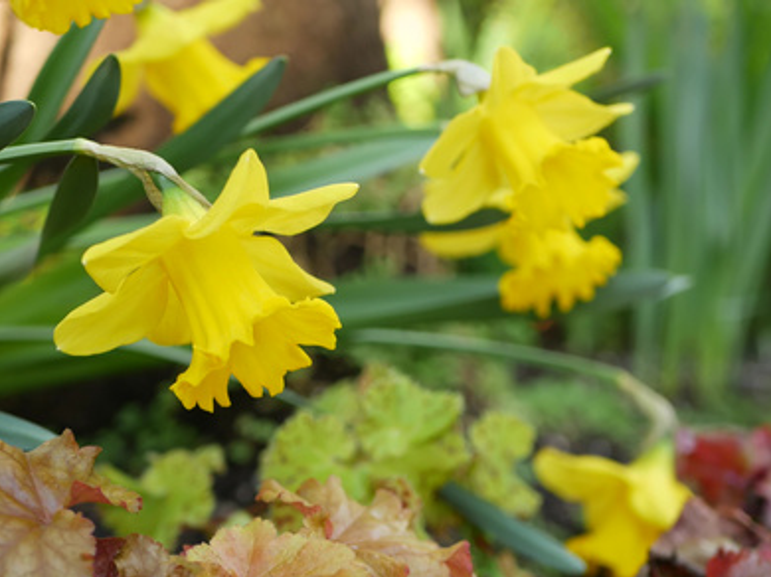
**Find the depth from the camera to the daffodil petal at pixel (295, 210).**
Approx. 32.2 cm

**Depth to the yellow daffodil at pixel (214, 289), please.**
Approx. 33.0 cm

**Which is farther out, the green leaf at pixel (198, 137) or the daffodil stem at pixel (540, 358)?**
The daffodil stem

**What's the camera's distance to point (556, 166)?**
Approx. 40.7 cm

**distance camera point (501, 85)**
Approx. 39.0 cm

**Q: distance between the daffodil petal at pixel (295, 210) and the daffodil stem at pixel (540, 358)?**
Approx. 21.0 cm

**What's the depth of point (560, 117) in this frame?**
Approx. 41.5 cm

